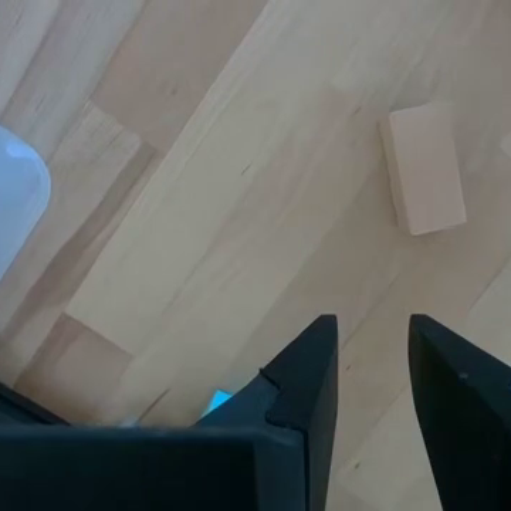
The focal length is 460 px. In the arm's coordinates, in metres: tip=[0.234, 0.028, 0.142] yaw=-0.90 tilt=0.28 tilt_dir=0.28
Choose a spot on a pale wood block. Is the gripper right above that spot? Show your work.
Pale wood block: at (416, 128)
Spot straight below the gripper: (314, 269)
Error right in the image: about 0.048 m
Error up in the image: about 0.073 m
Image right, in the arm's axes = (cos(yaw), sin(yaw)) = (cos(-0.90), sin(-0.90)) = (0.622, -0.783)
Image up, in the arm's axes = (-sin(yaw), cos(yaw)) = (0.783, 0.622)
Move = error right * image right + error up * image up = 0.048 * (0.622, -0.783) + 0.073 * (0.783, 0.622) = (0.087, 0.008) m
Goal = tip + move = (0.234, 0.028) + (0.087, 0.008) = (0.321, 0.036) m
Length of the move = sqrt(0.087^2 + 0.008^2) = 0.087 m
Lined up (within 0.02 m)? 0.087 >= 0.02, so no
